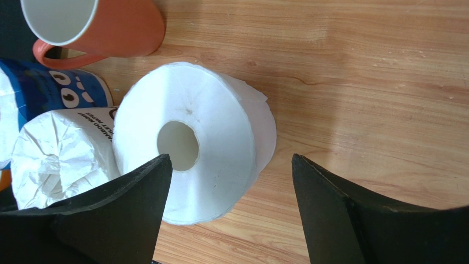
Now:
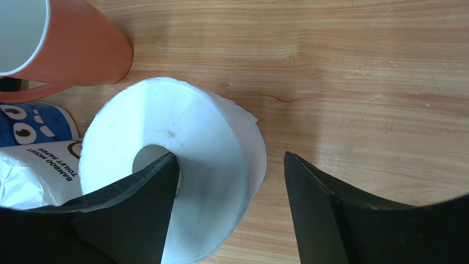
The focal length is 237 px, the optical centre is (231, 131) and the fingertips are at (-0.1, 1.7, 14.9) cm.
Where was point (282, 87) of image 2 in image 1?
[307, 70]
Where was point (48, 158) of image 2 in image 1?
[95, 121]
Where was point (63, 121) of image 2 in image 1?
[99, 89]
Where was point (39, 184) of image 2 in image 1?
[90, 143]
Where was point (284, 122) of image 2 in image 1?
[306, 104]
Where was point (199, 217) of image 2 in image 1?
[214, 182]
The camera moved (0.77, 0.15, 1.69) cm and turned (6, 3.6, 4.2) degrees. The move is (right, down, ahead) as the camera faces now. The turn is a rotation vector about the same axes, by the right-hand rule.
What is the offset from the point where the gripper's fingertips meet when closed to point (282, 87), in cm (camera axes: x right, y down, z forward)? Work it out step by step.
Match in image 1: (307, 70)
Lens distortion: small
Without the rotation = (307, 70) rotated by (-6, -3.6, -4.2) degrees = (286, 92)
Shift in y = 92 - 87 = 5 px, too small to triangulate
Depth ≈ 21.9 cm
Right of the camera = (x - centre x) * depth / focal length = (282 - 231) * 21.9 / 237 = 4.7 cm
Down from the camera = (y - centre y) * depth / focal length = (87 - 131) * 21.9 / 237 = -4.1 cm
Offset = (right, down, depth) - fingertips = (4.7, -4.1, 21.9) - (-0.1, 1.7, 14.9) = (4.8, -5.8, 7.0) cm
Between the fingers? no
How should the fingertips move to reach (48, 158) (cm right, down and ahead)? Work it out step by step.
Match in image 1: (95, 121)
Lens distortion: small
Without the rotation = (95, 121) rotated by (-6, -3.6, -4.2) degrees = (74, 157)
Shift in x = 74 - 48 = 26 px
Pixels from centre = 74 - 231 = -157 px
Depth = (focal length * move right - pixels from centre * move ahead) / shift = (237 * 0.77 - (-157) * 1.69) / 26 = (182.49 - (-265.33)) / 26 = 447.82 / 26 = 17.2 cm
Right of the camera = (x - centre x) * depth / focal length = (48 - 231) * 17.2 / 237 = -13.3 cm
Down from the camera = (y - centre y) * depth / focal length = (158 - 131) * 17.2 / 237 = 2.0 cm
Offset = (right, down, depth) - fingertips = (-13.3, 2.0, 17.2) - (-0.1, 1.7, 14.9) = (-13.2, 0.3, 2.3) cm
Between the fingers? no
